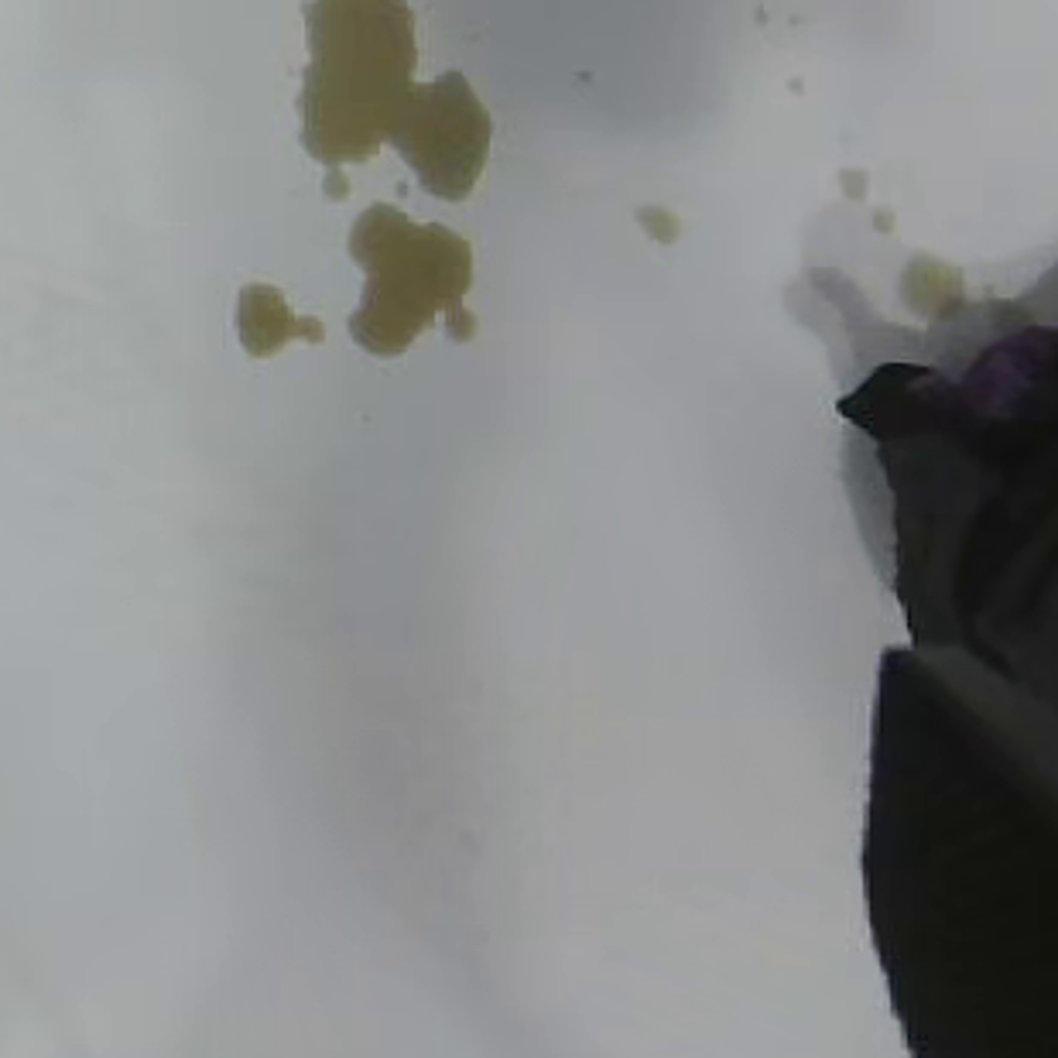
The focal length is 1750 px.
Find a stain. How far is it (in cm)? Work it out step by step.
Position in the image: (416, 265)
Endpoints: (412, 220), (412, 344)
Apparent size = 344 - 220 = 124 px
Actual size ≈ 2.5 cm
Distance = focal length · actual size / apparent size = 1750 · 2.5 / 124 = 35.3 cm
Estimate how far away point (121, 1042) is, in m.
0.420
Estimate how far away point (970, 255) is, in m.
0.309
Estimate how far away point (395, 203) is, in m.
0.358
